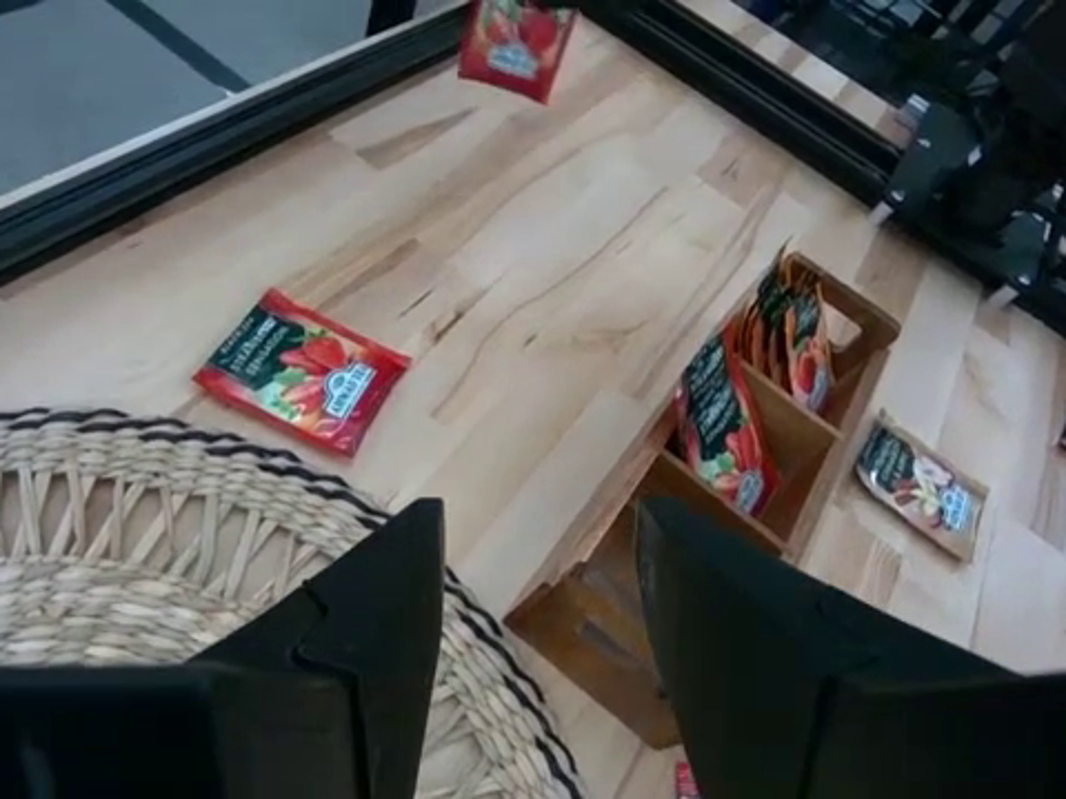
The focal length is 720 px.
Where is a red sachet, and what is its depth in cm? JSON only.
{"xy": [294, 369], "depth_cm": 32.0}
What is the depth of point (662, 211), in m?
0.47
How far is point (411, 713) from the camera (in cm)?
8.0
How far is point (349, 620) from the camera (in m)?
0.07
